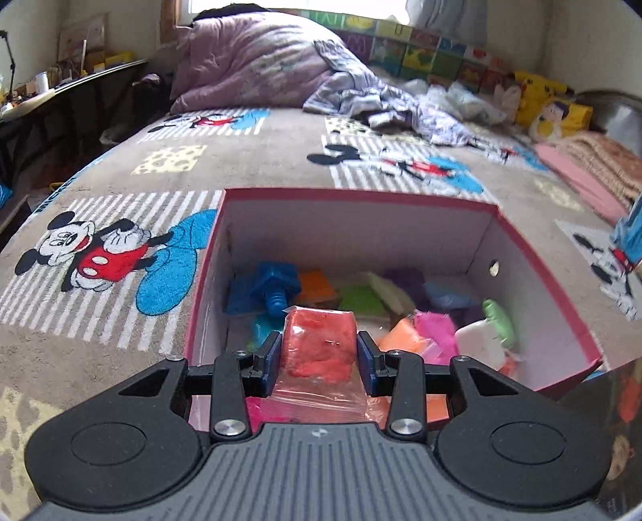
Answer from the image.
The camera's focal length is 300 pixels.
Prompt: Camera-to-blue plastic screw-shaped toy range? I need it in centimeters. A rough figure will do. Reply in plain English.
Response: About 24 centimeters.

Prompt: Give the pixel coordinates of the bed cover.
Response: (120, 168)

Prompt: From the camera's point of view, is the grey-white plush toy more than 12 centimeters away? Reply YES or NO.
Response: I don't see any grey-white plush toy in this image.

Prompt: What's farther from the viewpoint: the point at (132, 51) or the point at (194, 82)? Reply in plain English.
Response: It's the point at (132, 51).

Prompt: The point at (495, 92) closer than the point at (493, 186)? Reply YES or NO.
Response: NO

